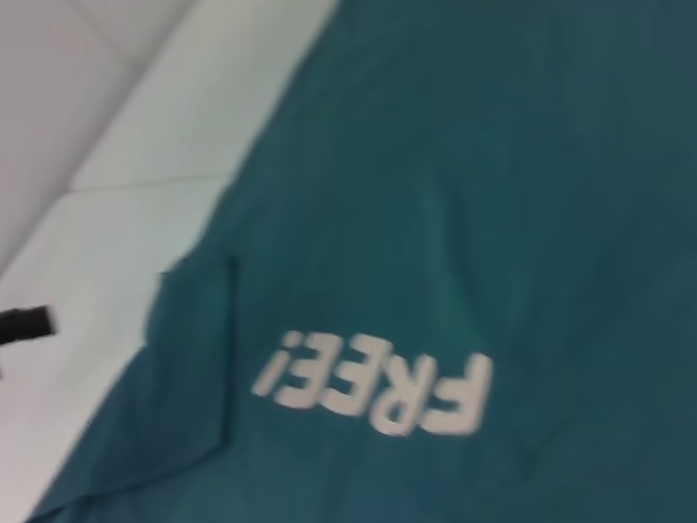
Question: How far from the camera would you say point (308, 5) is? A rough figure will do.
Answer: 84 centimeters.

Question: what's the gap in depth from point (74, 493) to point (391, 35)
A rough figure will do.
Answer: 16 centimeters.

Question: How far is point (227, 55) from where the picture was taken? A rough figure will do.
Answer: 88 centimeters.

